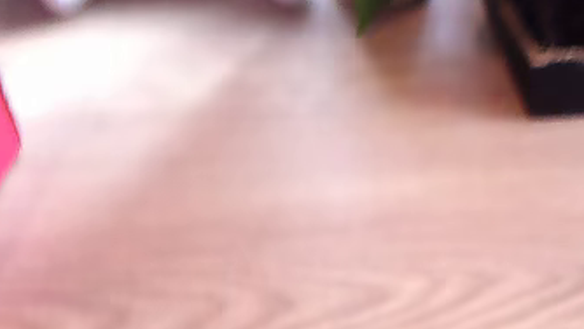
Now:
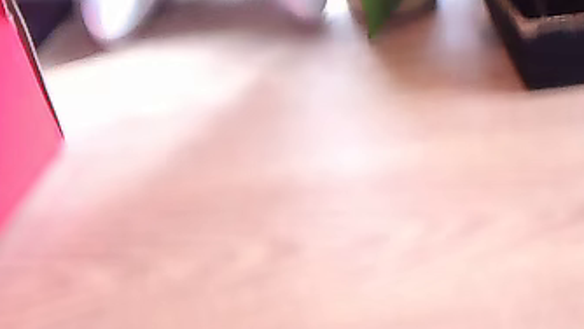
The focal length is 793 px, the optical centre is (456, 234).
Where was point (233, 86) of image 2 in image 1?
[208, 81]
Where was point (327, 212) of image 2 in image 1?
[321, 257]
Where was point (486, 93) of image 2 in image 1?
[486, 117]
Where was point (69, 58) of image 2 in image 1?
[12, 24]
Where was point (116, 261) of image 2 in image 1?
[90, 305]
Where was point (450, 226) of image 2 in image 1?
[453, 284]
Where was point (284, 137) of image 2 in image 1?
[269, 154]
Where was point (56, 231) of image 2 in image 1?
[20, 261]
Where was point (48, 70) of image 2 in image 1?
out of view
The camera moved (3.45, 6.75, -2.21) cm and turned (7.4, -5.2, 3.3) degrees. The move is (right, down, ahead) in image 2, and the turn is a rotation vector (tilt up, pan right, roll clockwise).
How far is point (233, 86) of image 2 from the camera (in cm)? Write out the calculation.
Match in image 1: (208, 81)
Lens distortion: small
With the camera's turn undone = (208, 81) rotated by (-7.4, 5.2, -3.3) degrees = (283, 199)
Shift in y = 199 - 86 = 113 px
Pixels from centre = 199 - 234 = -35 px
Depth = (focal length * move down - pixels from centre * move ahead) / shift = (793 * 6.75 - (-35) * (-2.21)) / 113 = (5352.75 - 77.35) / 113 = 5275.4 / 113 = 46.7 cm
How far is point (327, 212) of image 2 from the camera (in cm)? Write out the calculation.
Match in image 1: (321, 257)
Lens distortion: small
With the camera's turn undone = (321, 257) rotated by (-7.4, 5.2, -3.3) degrees = (397, 365)
Shift in y = 365 - 212 = 153 px
Pixels from centre = 365 - 234 = 131 px
Depth = (focal length * move down - pixels from centre * move ahead) / shift = (793 * 6.75 - 131 * (-2.21)) / 153 = (5352.75 - (-289.51)) / 153 = 5642.26 / 153 = 36.9 cm
